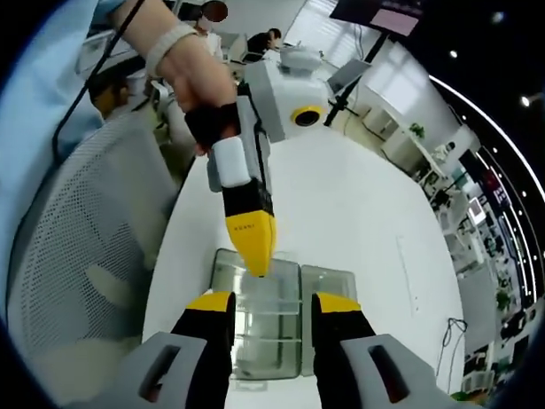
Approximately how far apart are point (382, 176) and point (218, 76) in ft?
2.46

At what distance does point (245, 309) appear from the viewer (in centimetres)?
22.9

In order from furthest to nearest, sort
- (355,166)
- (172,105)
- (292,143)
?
(172,105) > (355,166) > (292,143)

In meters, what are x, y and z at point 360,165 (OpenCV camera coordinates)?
(0.328, -0.148, 0.640)

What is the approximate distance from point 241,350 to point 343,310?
195 mm

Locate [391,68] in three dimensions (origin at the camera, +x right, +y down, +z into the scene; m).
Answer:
(2.961, -3.445, 3.059)

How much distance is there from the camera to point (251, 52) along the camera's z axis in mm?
2459

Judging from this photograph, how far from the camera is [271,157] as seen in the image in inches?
17.63

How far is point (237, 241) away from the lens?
127 millimetres

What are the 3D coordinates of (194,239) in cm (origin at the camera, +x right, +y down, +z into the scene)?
(-11.7, 5.3, 26.2)

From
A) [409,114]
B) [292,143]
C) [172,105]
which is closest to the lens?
[292,143]

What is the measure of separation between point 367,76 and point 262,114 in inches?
199.83

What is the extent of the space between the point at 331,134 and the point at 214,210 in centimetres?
60.1

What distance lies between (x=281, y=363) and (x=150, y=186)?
0.31m

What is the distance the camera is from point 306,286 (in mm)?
255

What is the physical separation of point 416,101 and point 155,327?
599.8cm

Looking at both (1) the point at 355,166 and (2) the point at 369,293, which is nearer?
(2) the point at 369,293

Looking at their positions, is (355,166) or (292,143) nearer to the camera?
(292,143)

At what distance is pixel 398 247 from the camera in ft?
1.48

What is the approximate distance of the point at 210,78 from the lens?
4.81 inches

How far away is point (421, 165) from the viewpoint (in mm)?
3107

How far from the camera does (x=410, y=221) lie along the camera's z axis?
0.58 meters

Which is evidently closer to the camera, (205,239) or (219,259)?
(219,259)
